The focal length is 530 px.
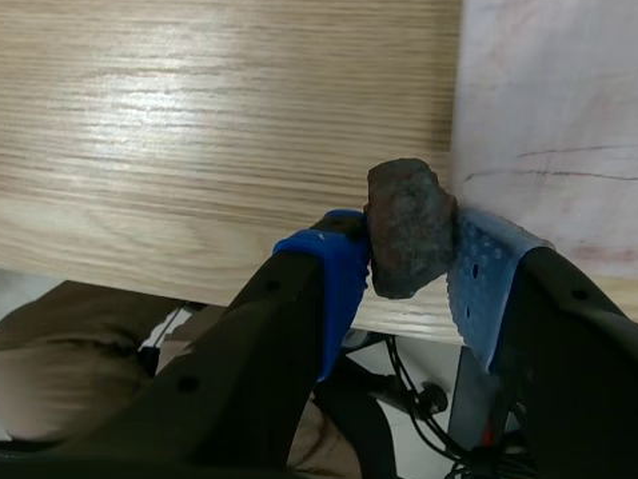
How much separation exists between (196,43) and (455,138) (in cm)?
6.1

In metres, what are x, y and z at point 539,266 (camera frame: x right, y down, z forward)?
(0.045, 0.006, 0.105)

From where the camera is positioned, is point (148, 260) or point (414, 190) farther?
point (148, 260)

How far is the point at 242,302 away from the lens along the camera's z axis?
100 millimetres

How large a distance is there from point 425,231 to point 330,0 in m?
0.06

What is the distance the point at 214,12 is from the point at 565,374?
10.1 centimetres

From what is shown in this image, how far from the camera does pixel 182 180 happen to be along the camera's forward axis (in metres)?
0.14

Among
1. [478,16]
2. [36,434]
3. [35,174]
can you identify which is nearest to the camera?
[478,16]

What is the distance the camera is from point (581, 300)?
0.10 metres

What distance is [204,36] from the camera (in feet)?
0.38

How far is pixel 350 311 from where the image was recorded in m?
0.13

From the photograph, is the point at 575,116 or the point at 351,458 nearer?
the point at 575,116

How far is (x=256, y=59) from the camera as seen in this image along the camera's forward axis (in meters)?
0.12

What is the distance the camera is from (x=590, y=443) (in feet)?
0.29

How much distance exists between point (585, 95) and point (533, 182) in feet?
0.07

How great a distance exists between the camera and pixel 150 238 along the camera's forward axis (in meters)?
0.16

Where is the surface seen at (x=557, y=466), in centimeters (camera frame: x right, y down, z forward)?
(4.6, 4.4, 9.9)

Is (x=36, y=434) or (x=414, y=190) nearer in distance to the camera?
(x=414, y=190)

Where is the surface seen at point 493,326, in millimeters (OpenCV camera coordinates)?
(40, 20, 119)

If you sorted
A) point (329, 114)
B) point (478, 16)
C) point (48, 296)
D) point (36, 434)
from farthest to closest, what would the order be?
point (48, 296) > point (36, 434) > point (329, 114) > point (478, 16)

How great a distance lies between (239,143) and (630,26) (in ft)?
0.28

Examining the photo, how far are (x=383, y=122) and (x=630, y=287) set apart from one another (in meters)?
0.07

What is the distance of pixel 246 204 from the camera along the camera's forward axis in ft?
0.47
